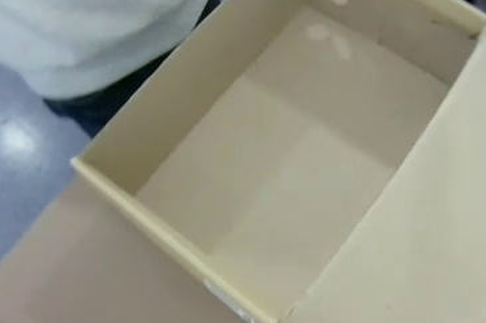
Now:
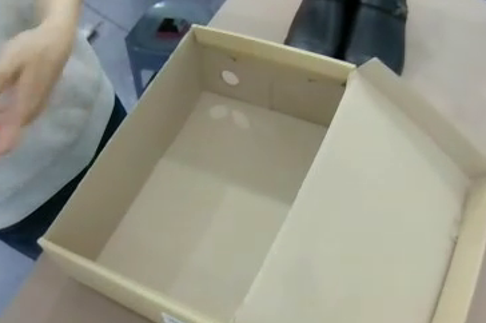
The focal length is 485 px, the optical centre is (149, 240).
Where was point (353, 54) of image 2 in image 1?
[484, 2]
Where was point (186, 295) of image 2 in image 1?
[240, 248]
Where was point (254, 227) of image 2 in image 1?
[335, 183]
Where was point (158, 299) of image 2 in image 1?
[202, 265]
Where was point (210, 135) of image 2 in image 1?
[302, 60]
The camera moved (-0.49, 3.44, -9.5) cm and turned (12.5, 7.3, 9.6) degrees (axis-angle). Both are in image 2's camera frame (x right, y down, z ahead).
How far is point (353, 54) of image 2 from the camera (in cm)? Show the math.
In image 1: (484, 2)
Lens distortion: too large to triangulate
Estimated depth ~ 58.6 cm
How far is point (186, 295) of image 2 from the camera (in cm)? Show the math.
In image 1: (240, 248)
Lens distortion: small
Without the rotation = (240, 248) rotated by (-12.5, -7.3, -9.6) degrees = (188, 344)
Parallax in y = 344 - 295 = 49 px
Pixels from centre = 344 - 240 = 104 px
Depth = (focal length * move down - pixels from centre * move ahead) / parallax = (485 * 3.44 - 104 * (-9.5)) / 49 = (1668.4 - (-988)) / 49 = 2656.4 / 49 = 54.2 cm
